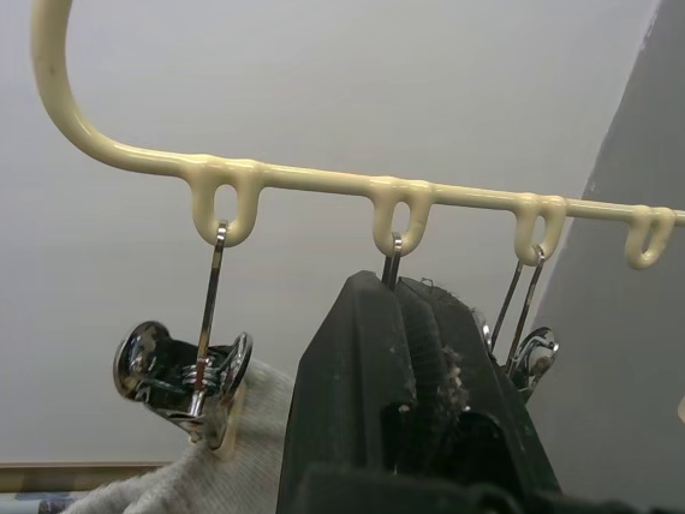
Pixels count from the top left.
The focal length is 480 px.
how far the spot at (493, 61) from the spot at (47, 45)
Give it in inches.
About 25.0 inches apart.
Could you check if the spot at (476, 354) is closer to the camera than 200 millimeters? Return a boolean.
True
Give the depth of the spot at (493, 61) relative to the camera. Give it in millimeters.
Roughly 631 millimeters from the viewpoint.
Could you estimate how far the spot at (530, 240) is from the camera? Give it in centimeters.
Looks like 15.2 centimeters.
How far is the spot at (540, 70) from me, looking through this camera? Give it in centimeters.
The spot at (540, 70) sits about 64.8 centimeters away.
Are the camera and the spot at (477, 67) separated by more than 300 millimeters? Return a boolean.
True
